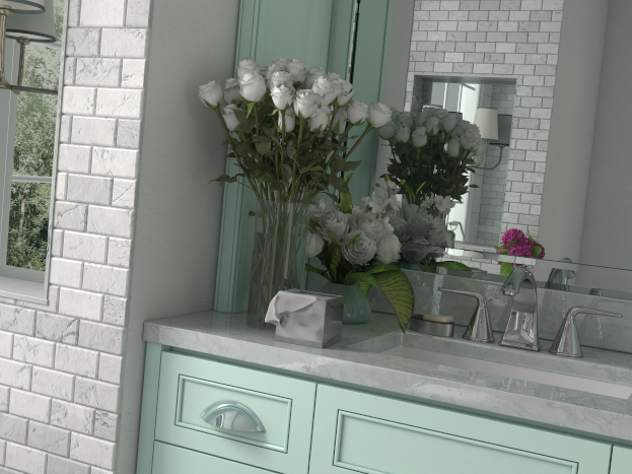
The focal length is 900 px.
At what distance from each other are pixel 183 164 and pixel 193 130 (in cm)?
9

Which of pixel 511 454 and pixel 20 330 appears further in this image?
pixel 20 330

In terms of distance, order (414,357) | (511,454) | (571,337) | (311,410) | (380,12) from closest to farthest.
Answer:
(511,454) < (311,410) < (571,337) < (414,357) < (380,12)

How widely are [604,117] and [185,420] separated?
1.30 m

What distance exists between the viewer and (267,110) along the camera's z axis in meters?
2.08

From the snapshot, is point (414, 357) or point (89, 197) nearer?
point (89, 197)

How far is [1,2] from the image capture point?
2.20 m

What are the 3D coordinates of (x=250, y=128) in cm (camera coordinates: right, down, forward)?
(-15, -25, 207)

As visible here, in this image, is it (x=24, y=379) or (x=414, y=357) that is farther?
(x=414, y=357)

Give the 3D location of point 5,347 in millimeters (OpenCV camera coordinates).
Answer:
(-760, 271, 2186)

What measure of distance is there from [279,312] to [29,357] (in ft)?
2.12

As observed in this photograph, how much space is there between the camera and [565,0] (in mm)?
2359

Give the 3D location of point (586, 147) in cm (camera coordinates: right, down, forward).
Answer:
(70, -23, 234)

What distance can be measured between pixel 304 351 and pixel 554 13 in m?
1.15

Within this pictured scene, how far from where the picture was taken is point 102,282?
6.72 ft

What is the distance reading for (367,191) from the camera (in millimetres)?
2615

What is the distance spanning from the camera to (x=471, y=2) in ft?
8.10

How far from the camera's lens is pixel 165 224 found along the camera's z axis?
6.96 ft

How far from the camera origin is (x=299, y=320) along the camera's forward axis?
198cm

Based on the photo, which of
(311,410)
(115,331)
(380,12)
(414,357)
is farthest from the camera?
(380,12)

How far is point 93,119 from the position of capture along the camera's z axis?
205 centimetres

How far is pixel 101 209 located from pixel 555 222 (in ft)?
3.83

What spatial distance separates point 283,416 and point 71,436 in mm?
535
